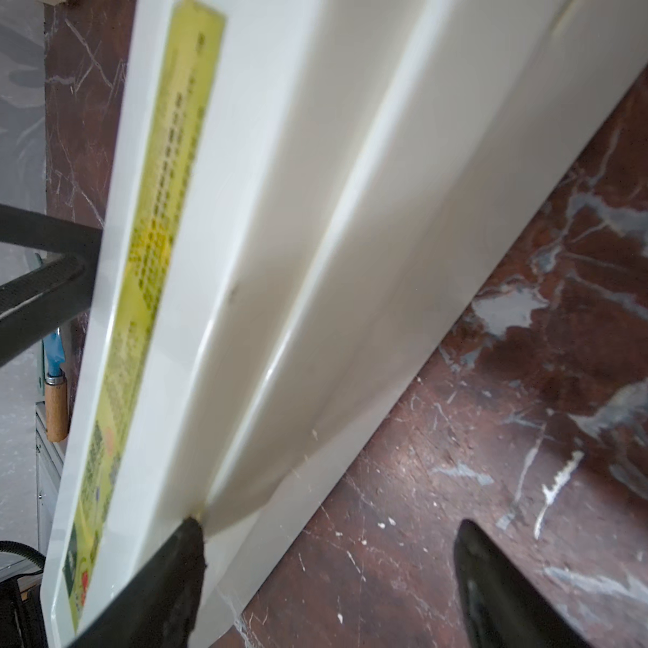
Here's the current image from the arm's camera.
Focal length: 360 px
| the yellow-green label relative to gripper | left: 1.1 inches; up: 4.1 inches; forward: 0.7 inches |
